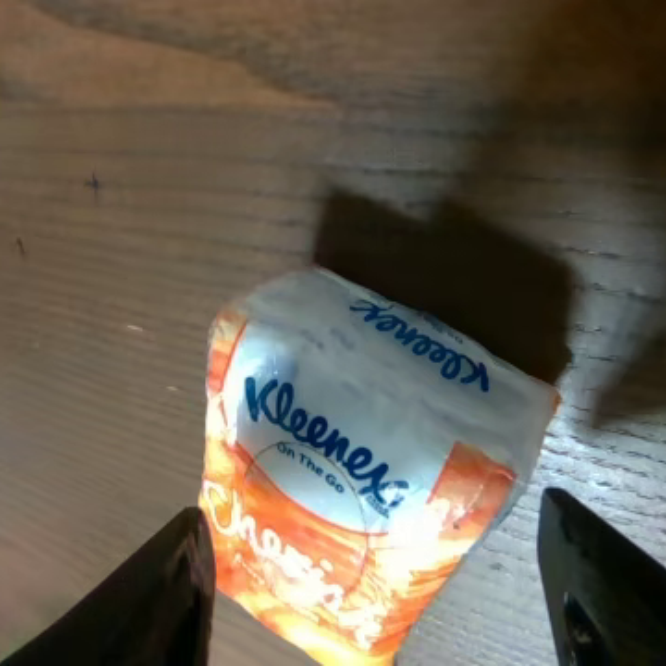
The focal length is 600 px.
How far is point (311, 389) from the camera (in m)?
0.088
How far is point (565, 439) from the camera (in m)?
0.105
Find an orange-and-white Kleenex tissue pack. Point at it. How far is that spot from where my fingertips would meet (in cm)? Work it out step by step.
Where the fingertips would meet: at (357, 550), depth ≈ 9.5 cm
Orange-and-white Kleenex tissue pack: at (374, 428), depth ≈ 8.5 cm
Forward = object depth − fingertip depth = 8.5 − 9.5 = -1.0 cm
Right of the fingertips ≈ 0.2 cm
Down from the fingertips ≈ -2.1 cm
Straight-line distance = √(forward² + right² + down²) = √((-1.0)² + 0.2² + (-2.1)²) = 2.3 cm
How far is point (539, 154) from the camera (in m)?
0.086
